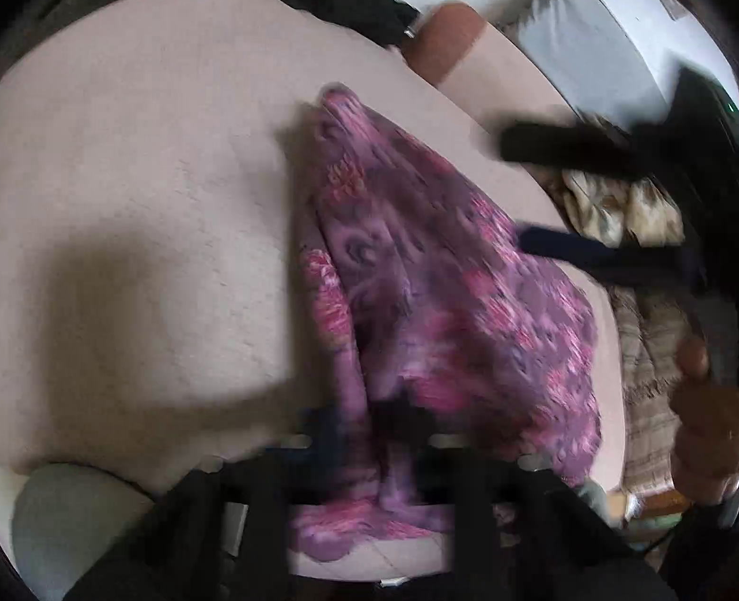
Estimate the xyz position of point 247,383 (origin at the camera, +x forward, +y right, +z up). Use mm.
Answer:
(121, -55, -38)

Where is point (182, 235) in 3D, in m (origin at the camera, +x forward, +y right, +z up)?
(0.130, -0.099, 0.035)

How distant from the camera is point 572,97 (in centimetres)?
45.5

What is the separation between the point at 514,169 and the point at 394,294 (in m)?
0.546

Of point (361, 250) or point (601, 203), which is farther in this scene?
point (601, 203)

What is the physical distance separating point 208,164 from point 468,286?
7.11 inches

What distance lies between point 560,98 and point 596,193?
0.243 meters

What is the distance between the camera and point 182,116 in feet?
0.486

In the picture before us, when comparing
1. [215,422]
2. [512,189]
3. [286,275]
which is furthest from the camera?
[512,189]

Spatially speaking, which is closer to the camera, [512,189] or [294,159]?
[294,159]

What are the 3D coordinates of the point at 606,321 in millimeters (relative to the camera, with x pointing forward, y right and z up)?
(529, 565, -44)

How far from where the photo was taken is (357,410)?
4.22 inches

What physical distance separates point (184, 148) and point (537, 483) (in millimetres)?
240

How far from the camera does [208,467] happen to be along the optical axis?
0.221ft

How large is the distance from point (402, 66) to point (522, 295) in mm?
511

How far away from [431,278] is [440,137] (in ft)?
1.027

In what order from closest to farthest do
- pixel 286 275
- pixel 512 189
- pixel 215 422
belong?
pixel 215 422, pixel 286 275, pixel 512 189

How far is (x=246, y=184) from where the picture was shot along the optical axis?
159mm

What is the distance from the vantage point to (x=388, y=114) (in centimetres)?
31.9

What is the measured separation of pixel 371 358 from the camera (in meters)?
0.120

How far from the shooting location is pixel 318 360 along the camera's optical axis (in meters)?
0.143

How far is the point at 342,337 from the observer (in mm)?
117

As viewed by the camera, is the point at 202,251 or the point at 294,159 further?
the point at 294,159
